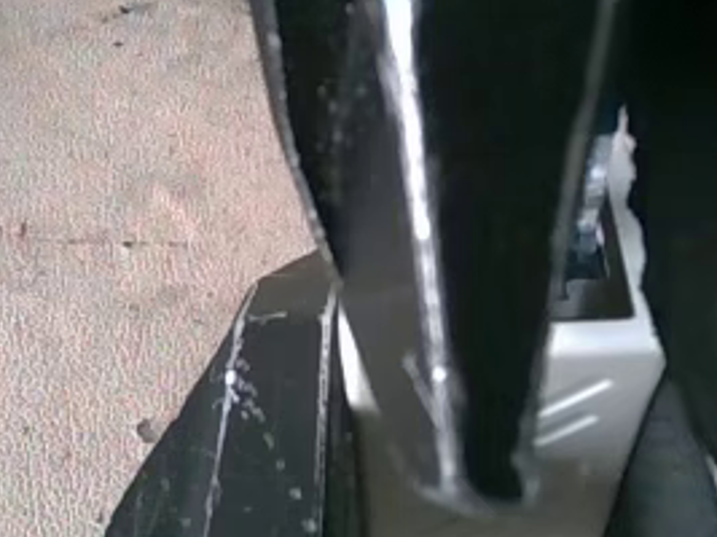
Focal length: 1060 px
Along the camera's viewing axis, the surface at (60, 444) is 95 mm out.
The distance between the lens and the surface at (17, 484) is 93 mm.
From the lens, the surface at (116, 393) is about 98 mm away.
From the lens, the surface at (621, 414) is about 69 mm away.
